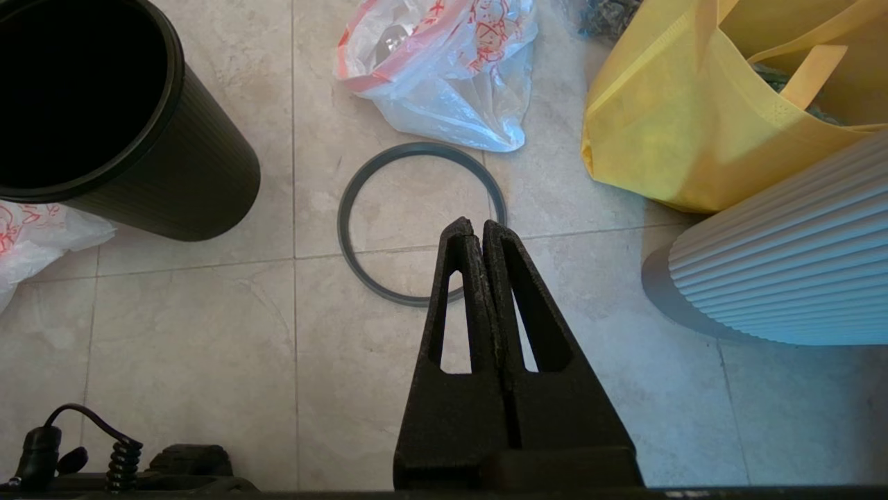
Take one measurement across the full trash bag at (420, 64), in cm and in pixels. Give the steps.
Physical size ~ 30.7 cm
Edges: (337, 54), (530, 78)
Apparent size = sqrt((530 - 337)**2 + (78 - 54)**2) = 194 px
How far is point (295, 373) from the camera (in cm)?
63.7
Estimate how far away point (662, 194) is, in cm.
58.8
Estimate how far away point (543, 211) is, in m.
0.68
